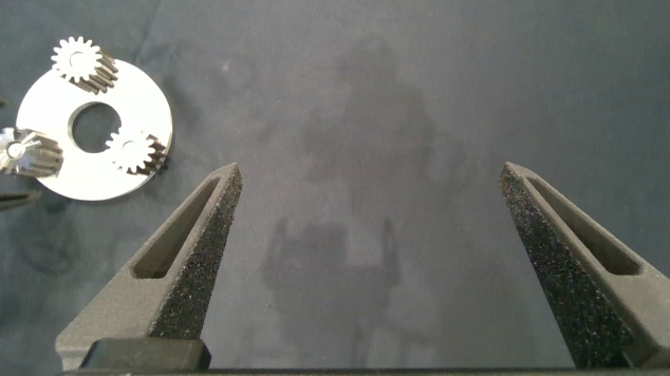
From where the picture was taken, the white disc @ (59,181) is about 318 millimeters away.
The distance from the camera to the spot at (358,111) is 346 millimeters.
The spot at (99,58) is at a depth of 306 millimeters.
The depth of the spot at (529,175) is 110 millimeters.
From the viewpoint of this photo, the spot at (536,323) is 334 millimeters away.
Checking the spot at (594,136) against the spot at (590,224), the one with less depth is the spot at (590,224).
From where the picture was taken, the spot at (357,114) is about 345 millimeters away.
